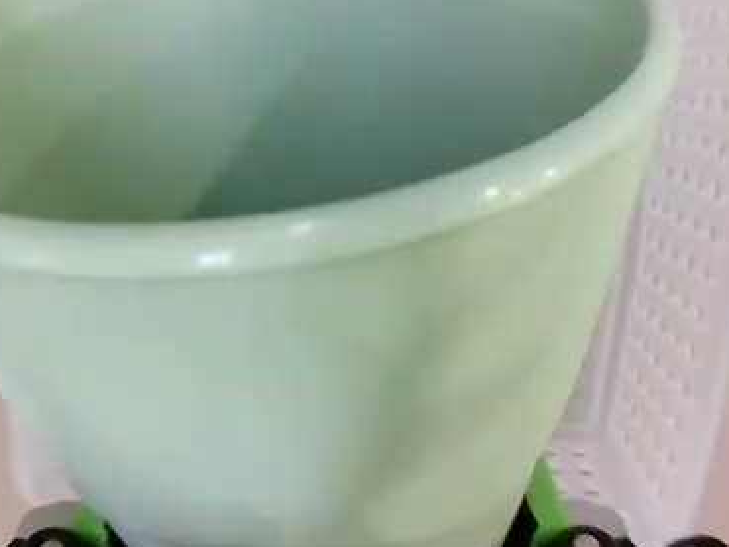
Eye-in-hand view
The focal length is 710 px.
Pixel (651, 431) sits 26.2 centimetres from the camera.
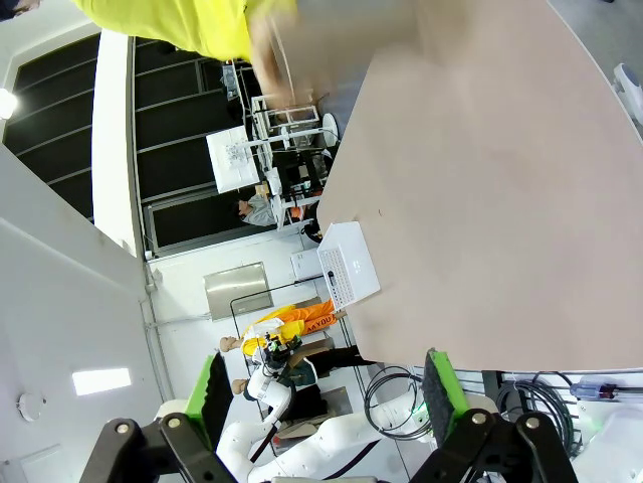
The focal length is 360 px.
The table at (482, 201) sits 45.7 centimetres from the camera.
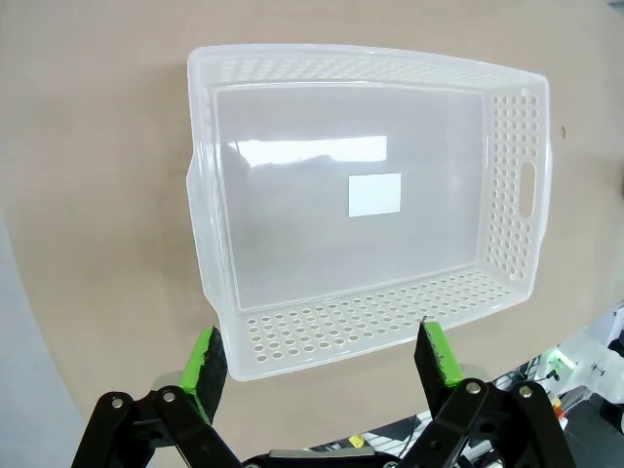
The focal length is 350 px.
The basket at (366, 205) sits 30.4 centimetres from the camera.
